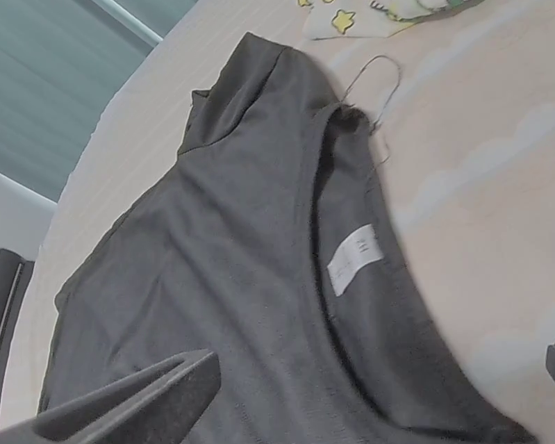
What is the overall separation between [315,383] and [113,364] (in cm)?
23.2

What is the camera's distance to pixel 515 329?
0.105 metres

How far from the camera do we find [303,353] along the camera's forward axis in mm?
171

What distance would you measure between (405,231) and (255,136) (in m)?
0.167

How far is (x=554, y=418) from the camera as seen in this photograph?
8.5 centimetres

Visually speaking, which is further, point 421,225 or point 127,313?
point 127,313

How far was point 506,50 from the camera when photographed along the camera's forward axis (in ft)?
0.476

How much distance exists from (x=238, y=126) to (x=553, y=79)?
25.3cm

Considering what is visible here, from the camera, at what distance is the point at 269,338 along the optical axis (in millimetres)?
192

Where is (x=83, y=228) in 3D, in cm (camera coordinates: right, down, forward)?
(-38.9, 1.9, 70.9)

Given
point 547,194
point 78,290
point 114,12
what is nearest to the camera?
point 547,194

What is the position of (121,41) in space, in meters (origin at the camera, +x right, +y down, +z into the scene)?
(-0.773, -0.810, 1.566)

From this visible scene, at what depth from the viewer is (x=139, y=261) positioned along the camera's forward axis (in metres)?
0.353

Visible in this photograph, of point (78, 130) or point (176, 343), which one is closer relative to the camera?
point (176, 343)

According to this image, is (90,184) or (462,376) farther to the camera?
(90,184)

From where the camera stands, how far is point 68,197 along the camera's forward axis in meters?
1.109

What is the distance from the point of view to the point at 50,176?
2305 millimetres

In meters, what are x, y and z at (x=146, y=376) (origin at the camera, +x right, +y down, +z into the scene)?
(-0.031, 0.036, 0.083)

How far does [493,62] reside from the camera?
5.89 inches

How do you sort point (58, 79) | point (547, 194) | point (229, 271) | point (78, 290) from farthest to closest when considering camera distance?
point (58, 79) → point (78, 290) → point (229, 271) → point (547, 194)

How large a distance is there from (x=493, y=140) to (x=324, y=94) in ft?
0.397

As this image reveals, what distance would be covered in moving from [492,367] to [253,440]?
0.121 m

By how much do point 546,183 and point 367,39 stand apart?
0.181 m
